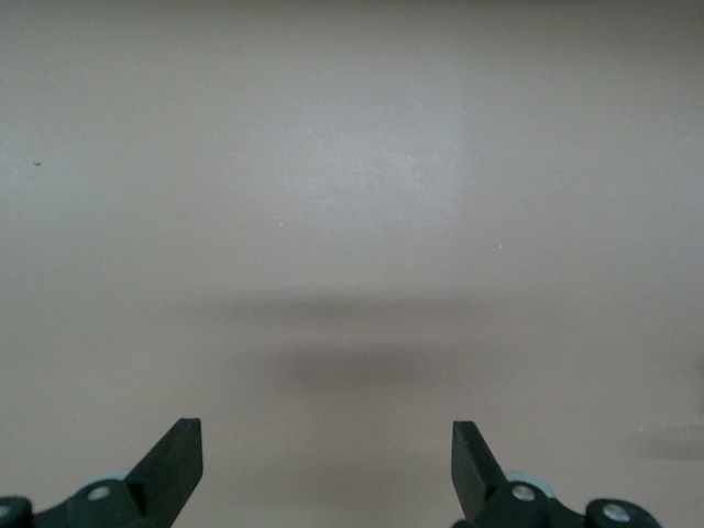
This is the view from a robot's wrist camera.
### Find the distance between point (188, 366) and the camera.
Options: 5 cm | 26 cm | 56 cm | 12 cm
56 cm

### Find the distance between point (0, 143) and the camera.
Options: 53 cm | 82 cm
53 cm

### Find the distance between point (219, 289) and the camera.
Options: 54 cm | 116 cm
54 cm

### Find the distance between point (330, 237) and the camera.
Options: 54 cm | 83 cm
54 cm

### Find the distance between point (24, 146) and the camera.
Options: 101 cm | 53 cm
53 cm

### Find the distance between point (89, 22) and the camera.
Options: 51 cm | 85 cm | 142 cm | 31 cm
51 cm

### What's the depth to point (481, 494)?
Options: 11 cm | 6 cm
11 cm

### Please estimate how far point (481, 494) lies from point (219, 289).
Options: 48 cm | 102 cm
48 cm

